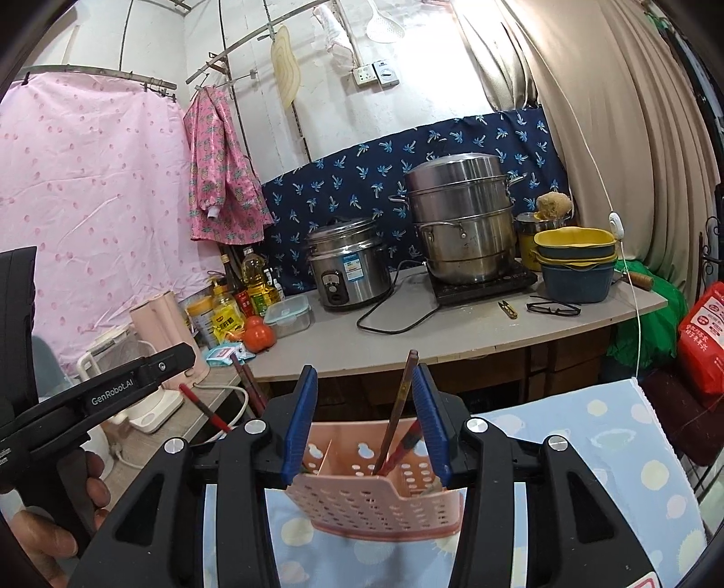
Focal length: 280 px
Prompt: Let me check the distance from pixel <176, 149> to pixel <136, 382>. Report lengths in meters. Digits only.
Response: 1.211

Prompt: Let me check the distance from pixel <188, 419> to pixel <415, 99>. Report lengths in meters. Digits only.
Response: 1.282

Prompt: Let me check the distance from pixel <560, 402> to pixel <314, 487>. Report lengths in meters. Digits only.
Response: 0.361

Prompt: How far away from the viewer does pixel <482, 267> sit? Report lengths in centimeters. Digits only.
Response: 65.3

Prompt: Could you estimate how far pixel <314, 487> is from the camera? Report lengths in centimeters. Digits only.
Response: 20.7

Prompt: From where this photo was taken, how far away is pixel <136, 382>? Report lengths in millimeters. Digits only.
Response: 99

